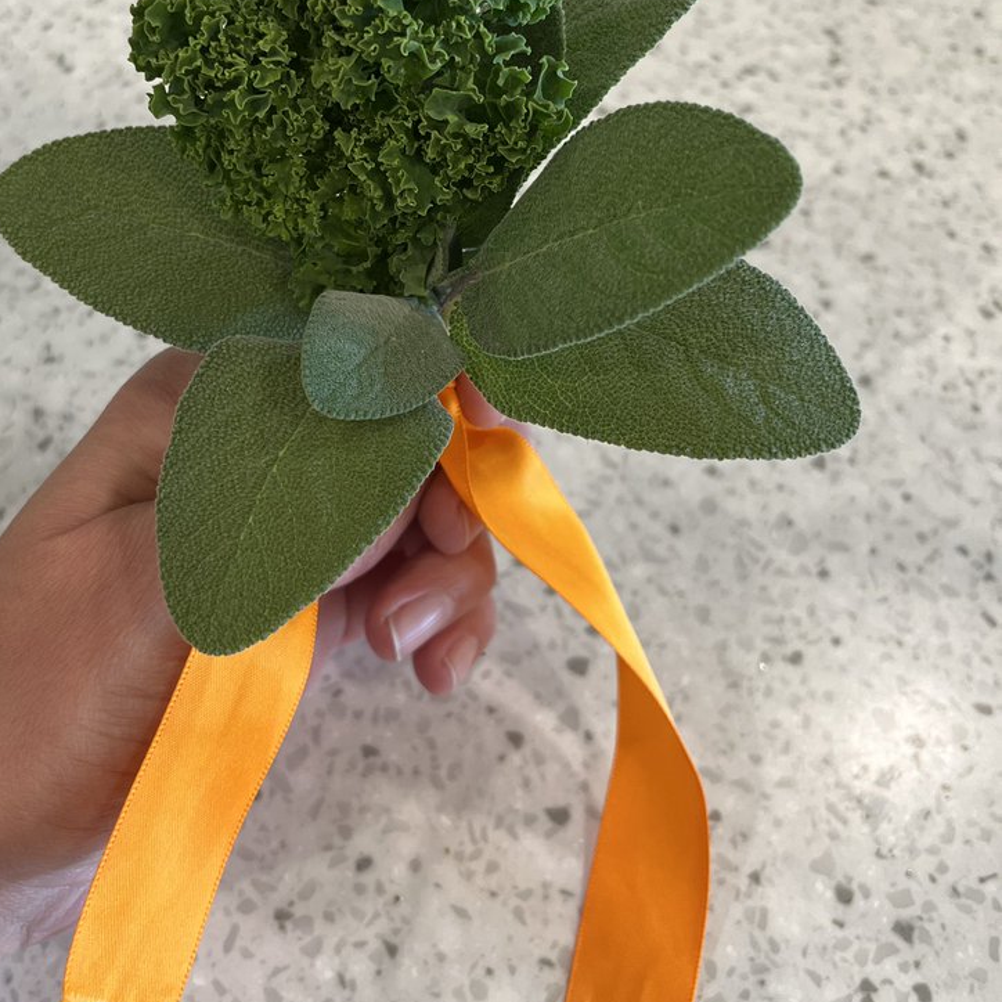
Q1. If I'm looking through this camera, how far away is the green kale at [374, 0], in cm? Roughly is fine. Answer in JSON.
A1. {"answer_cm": 34}

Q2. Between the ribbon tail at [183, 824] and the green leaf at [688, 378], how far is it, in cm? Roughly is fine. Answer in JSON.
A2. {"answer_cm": 12}

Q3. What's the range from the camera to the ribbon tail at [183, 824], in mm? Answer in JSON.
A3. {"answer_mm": 385}

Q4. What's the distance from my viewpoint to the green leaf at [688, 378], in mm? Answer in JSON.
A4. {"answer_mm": 363}

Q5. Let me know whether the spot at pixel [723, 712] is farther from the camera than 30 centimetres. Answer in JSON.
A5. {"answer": true}

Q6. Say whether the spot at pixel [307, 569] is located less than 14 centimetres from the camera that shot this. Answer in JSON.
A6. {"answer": false}

